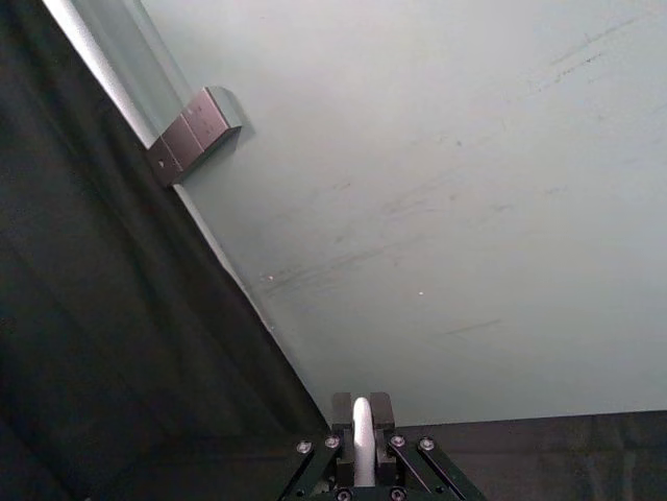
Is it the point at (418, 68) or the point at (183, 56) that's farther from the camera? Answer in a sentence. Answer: The point at (183, 56) is further.
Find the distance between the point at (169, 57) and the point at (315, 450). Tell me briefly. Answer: About 35.1 in apart.
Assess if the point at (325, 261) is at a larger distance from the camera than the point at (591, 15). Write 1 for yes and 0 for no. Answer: 1
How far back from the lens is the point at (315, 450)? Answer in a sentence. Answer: The camera is 5.0 in from the point at (315, 450).
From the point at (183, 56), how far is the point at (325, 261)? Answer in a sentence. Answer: It's about 19.4 in.
